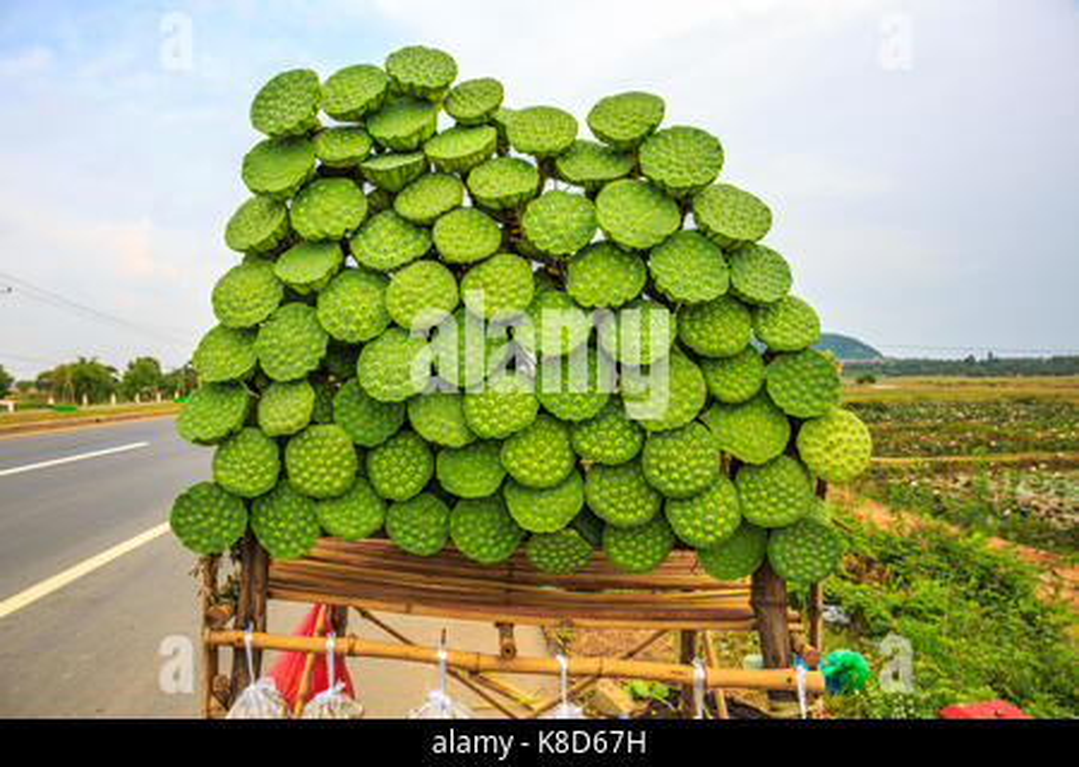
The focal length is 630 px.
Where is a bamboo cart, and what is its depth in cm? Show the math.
Pixel: (502, 607)
Opposite edges: (205, 602), (818, 631)
Apparent span = √((818 − 205)² + (631 − 602)²) = 614 px
True span ≈ 92.0 cm
Depth = focal length × true span ÷ apparent span = 630 × 92.0 ÷ 614 = 94.4 cm
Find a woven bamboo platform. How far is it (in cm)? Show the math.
Pixel: (511, 590)
Opposite edges: (272, 571), (799, 619)
Apparent span = √((799 − 272)² + (619 − 571)²) = 529 px
True span ≈ 80.2 cm
Depth = focal length × true span ÷ apparent span = 630 × 80.2 ÷ 529 = 95.5 cm
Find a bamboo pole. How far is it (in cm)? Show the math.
Pixel: (533, 665)
Opposite edges: (207, 636), (821, 684)
Apparent span = √((821 − 207)² + (684 − 636)²) = 616 px
True span ≈ 81.9 cm
Depth = focal length × true span ÷ apparent span = 630 × 81.9 ÷ 616 = 83.8 cm
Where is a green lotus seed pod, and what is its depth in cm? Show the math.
Pixel: (636, 214)
Opposite edges: (595, 202), (679, 226)
Apparent span = √((679 − 595)² + (226 − 202)²) = 87 px
True span ≈ 10.8 cm
Depth = focal length × true span ÷ apparent span = 630 × 10.8 ÷ 87 = 78.2 cm
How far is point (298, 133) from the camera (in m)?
0.847
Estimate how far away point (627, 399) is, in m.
0.788
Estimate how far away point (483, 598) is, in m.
0.935
